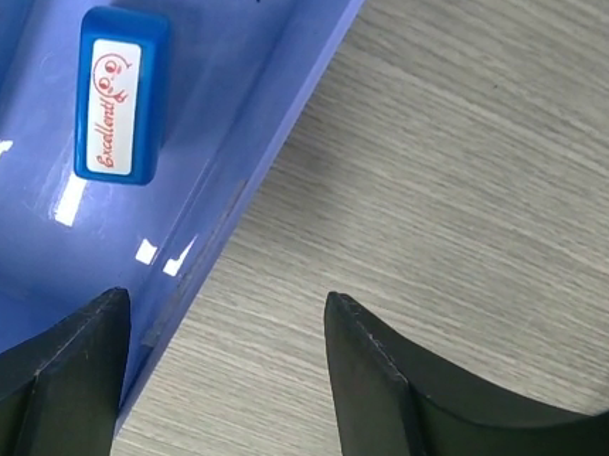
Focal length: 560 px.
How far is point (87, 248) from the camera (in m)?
0.194
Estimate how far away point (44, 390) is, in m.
0.085
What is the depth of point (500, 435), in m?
0.049
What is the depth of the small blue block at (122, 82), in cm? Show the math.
Real span ≈ 3.9 cm
Edge pixels: (116, 181), (127, 10)
Span in pixels = √((127 − 116)² + (181 − 10)²) = 171 px
Depth = focal length × real span / span in pixels = 560 × 3.9 / 171 = 12.8 cm
